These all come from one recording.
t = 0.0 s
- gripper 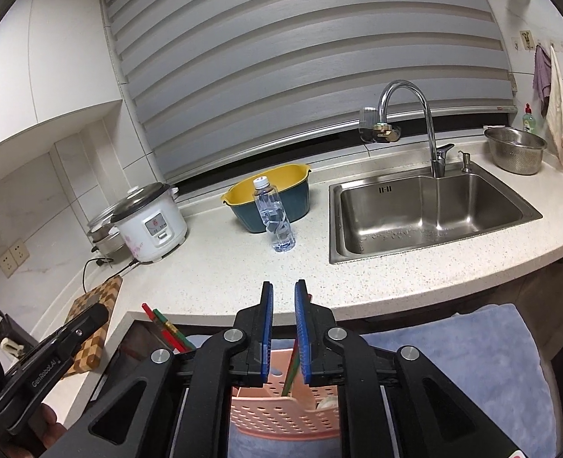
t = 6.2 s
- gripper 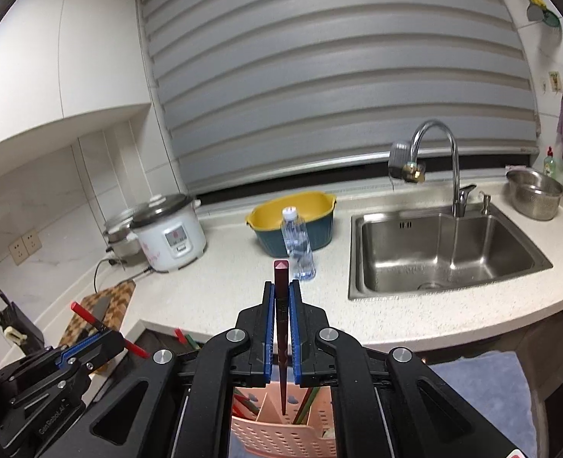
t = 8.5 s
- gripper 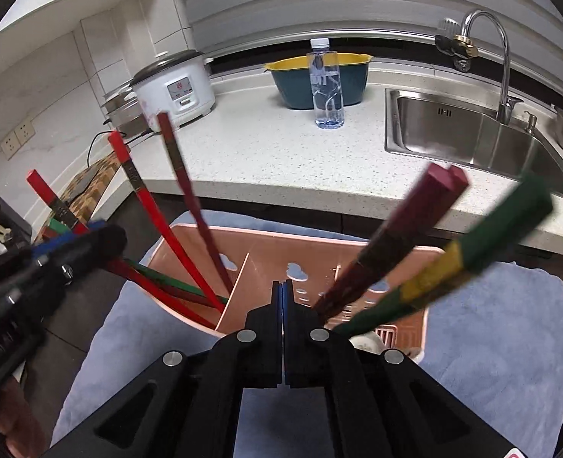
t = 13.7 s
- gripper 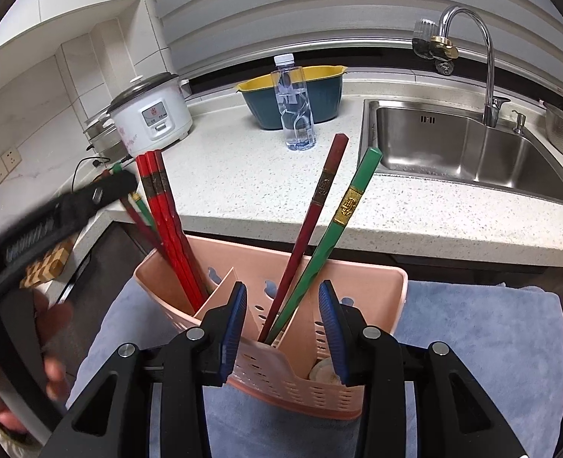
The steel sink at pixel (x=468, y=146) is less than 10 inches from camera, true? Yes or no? no
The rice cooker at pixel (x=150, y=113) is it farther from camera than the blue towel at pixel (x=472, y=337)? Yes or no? yes
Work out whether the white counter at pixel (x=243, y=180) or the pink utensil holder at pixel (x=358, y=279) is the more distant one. the white counter
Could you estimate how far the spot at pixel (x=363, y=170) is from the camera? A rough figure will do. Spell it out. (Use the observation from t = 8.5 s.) twelve inches
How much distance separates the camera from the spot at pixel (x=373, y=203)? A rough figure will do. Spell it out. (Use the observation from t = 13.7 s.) eleven inches
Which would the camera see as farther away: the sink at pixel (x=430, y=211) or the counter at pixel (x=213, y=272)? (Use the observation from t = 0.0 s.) the sink
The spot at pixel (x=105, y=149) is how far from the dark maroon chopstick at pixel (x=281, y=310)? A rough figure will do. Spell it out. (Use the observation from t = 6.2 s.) forty-nine inches
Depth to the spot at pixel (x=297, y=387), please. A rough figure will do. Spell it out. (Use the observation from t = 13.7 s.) five inches
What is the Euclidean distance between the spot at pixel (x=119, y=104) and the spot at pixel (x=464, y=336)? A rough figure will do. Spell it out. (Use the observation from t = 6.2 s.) fifty inches
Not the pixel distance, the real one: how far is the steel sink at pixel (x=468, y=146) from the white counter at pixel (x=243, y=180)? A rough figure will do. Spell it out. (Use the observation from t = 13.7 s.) twenty-six inches
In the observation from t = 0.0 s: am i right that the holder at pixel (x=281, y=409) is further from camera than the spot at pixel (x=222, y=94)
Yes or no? no
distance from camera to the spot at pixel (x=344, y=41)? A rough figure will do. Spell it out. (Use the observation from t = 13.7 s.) twenty-one inches
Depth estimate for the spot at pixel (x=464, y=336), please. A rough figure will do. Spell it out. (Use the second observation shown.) twelve inches
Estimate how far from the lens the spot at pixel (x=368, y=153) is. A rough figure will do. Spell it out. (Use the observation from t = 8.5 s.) thirteen inches
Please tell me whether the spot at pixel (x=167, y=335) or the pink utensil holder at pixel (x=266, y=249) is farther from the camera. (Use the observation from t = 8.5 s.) the spot at pixel (x=167, y=335)
